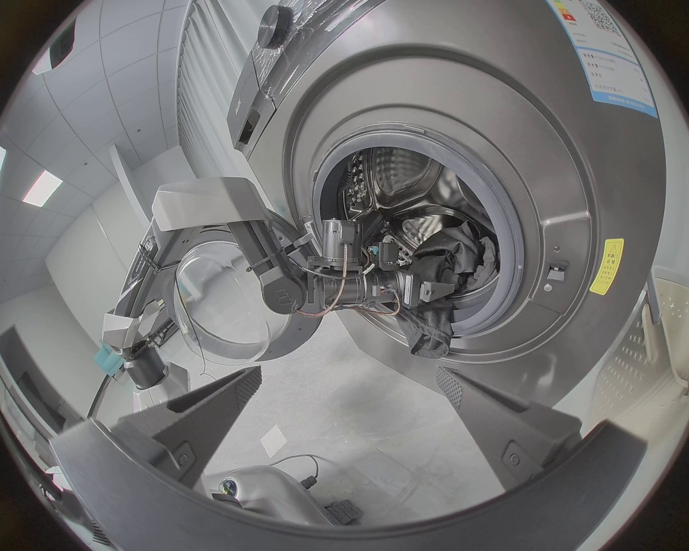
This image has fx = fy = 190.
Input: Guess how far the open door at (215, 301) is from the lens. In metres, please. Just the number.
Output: 0.391
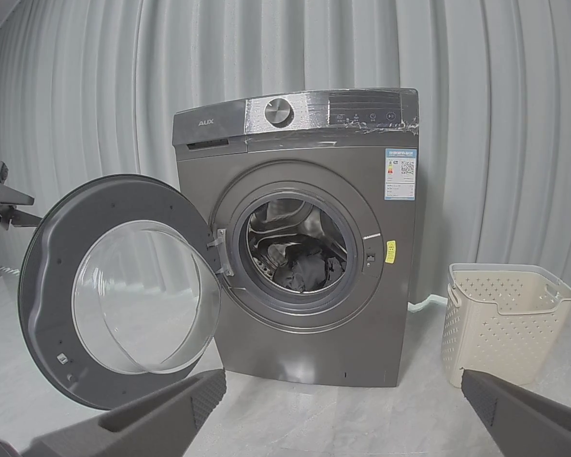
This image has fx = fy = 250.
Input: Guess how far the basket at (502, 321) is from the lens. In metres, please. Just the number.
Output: 0.473
